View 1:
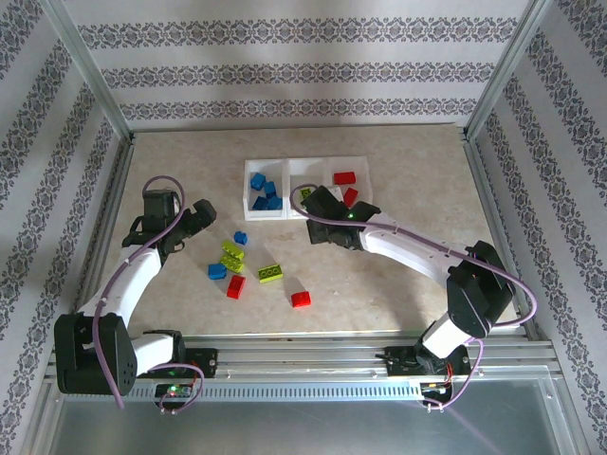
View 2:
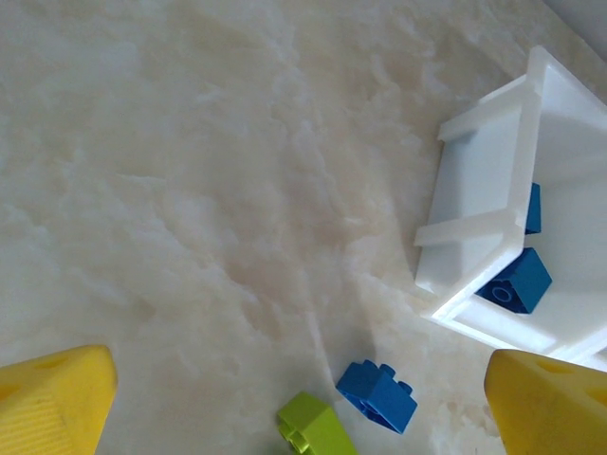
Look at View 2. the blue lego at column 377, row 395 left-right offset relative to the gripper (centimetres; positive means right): +4.2
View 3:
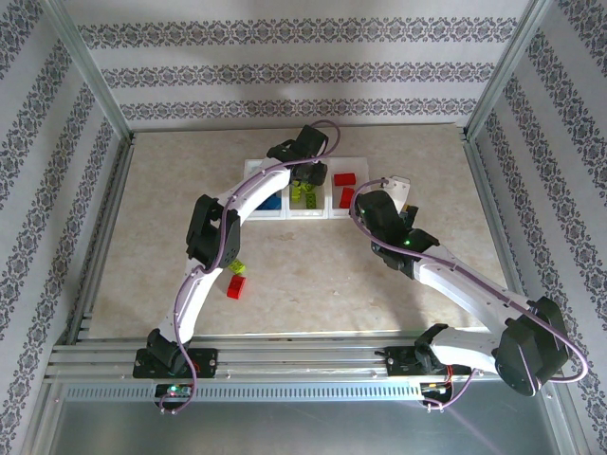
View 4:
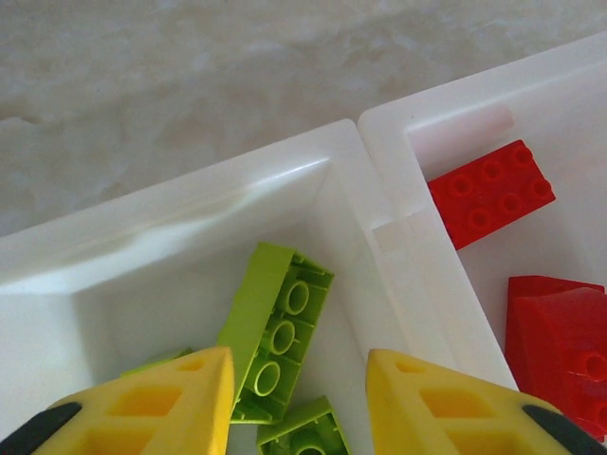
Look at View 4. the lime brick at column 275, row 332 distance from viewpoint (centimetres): 13.7
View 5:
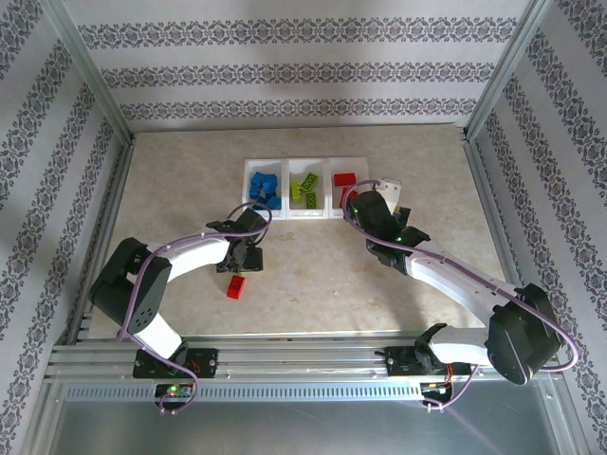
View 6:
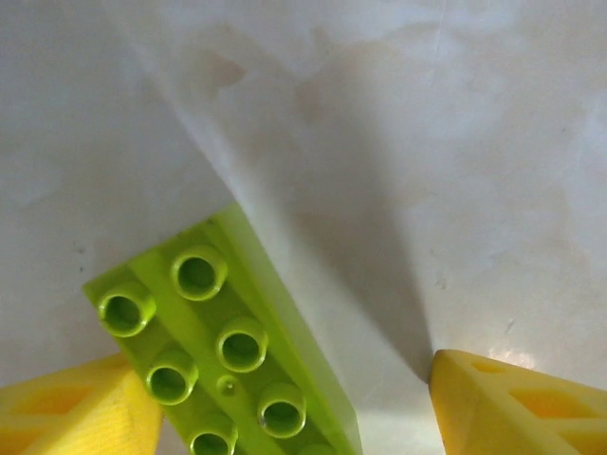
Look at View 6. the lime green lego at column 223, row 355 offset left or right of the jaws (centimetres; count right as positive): -1.5
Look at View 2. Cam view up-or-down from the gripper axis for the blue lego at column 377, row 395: down
